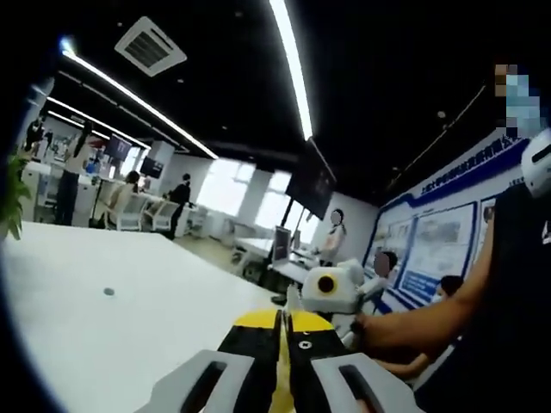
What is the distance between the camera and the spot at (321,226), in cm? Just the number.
436.4
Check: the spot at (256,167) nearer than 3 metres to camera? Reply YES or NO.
NO
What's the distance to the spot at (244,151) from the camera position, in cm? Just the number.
425.5
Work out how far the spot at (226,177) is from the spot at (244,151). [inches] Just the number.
44.2
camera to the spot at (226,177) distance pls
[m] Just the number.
5.012
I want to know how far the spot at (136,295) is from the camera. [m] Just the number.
0.387
